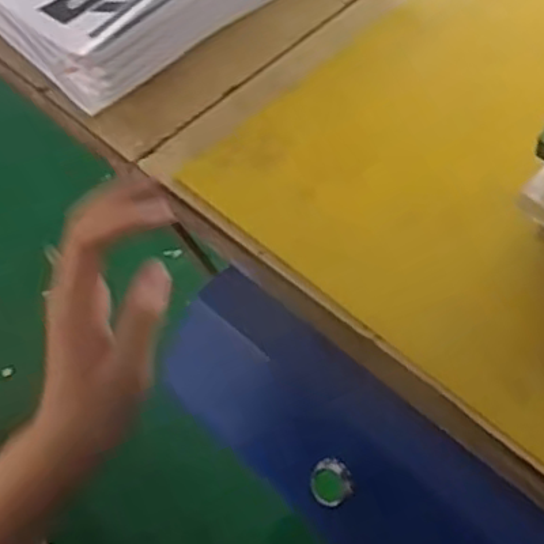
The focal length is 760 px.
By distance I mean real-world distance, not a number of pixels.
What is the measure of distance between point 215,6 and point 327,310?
0.273 meters

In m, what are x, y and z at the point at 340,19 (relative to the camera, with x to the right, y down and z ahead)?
(0.060, -0.222, 0.649)

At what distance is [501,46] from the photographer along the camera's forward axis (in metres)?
0.614

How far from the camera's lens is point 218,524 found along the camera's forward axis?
2047 millimetres

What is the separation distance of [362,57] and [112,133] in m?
0.199

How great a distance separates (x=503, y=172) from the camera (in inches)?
20.57

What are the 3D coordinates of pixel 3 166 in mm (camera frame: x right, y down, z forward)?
(-619, -263, 1953)

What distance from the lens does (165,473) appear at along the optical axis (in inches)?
84.32

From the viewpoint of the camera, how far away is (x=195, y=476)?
6.949 feet

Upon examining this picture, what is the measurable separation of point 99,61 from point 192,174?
10.3 centimetres

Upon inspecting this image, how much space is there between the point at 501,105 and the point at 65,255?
1.129 feet

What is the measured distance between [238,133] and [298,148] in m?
0.049

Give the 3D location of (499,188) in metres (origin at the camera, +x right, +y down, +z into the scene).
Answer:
(0.160, -0.059, 0.515)

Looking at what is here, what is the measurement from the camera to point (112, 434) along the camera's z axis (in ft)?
1.439

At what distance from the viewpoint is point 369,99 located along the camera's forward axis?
559 millimetres

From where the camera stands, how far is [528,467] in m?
0.422

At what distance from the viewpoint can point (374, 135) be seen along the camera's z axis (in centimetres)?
54.8
